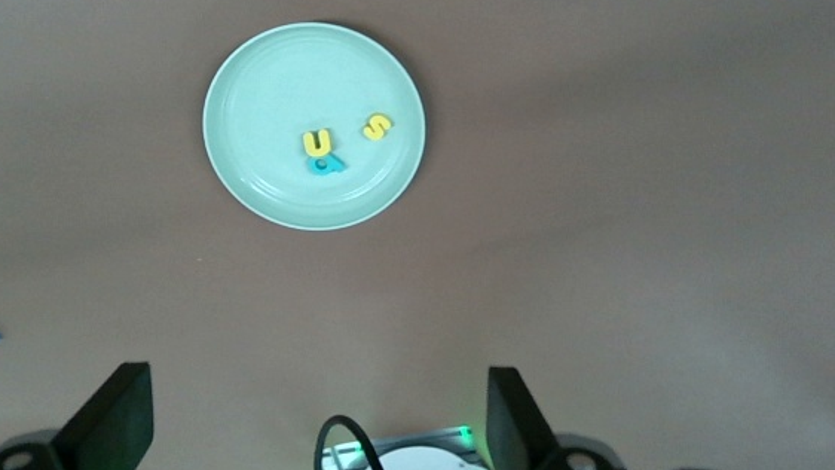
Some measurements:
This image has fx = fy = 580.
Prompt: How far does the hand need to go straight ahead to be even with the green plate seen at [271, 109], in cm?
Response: 37.3

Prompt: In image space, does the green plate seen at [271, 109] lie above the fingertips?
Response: yes

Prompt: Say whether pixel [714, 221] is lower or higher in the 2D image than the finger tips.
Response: higher

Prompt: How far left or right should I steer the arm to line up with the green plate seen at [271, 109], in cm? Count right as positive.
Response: -7.0

